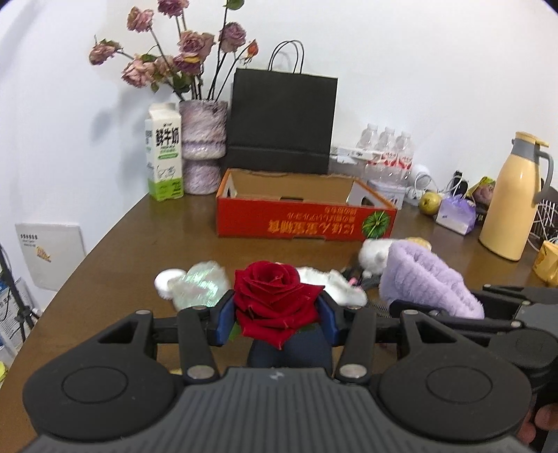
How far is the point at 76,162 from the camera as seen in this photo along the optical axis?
644 mm

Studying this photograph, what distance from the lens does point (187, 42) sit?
1.274 ft

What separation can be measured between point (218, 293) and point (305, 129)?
0.483 meters

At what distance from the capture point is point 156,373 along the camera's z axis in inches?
2.14

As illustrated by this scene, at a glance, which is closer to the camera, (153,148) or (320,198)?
(153,148)

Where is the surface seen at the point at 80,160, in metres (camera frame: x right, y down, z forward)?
(-0.641, -0.233, 0.643)

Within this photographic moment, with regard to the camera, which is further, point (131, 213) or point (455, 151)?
point (455, 151)

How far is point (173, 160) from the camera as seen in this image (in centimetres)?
55.7

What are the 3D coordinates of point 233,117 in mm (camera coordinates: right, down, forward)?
(-105, -271, 566)

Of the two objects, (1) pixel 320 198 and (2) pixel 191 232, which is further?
(1) pixel 320 198

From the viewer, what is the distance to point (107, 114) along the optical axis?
601 millimetres

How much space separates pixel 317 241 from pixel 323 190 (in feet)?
0.775

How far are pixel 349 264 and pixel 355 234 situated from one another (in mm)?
89

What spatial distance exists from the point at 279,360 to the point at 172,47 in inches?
30.55

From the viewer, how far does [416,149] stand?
747mm

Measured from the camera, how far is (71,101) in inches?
21.86

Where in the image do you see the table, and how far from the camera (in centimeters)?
(115, 265), 32.6 centimeters

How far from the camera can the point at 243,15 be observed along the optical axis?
53.2cm
